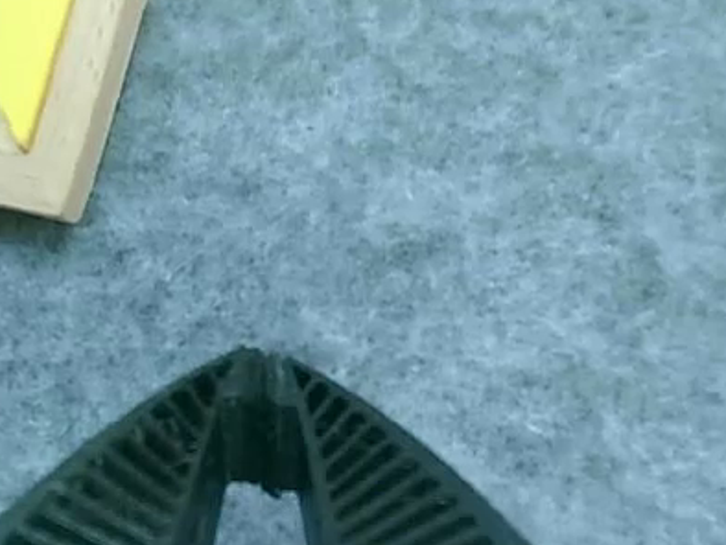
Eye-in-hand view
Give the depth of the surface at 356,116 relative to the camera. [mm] 144 millimeters
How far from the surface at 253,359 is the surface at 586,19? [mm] 80 millimeters
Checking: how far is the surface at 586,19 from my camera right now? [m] 0.142 meters
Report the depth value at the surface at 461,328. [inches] 5.5 inches
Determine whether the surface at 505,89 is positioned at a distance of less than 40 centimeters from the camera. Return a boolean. True
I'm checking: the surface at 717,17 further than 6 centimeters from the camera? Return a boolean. True
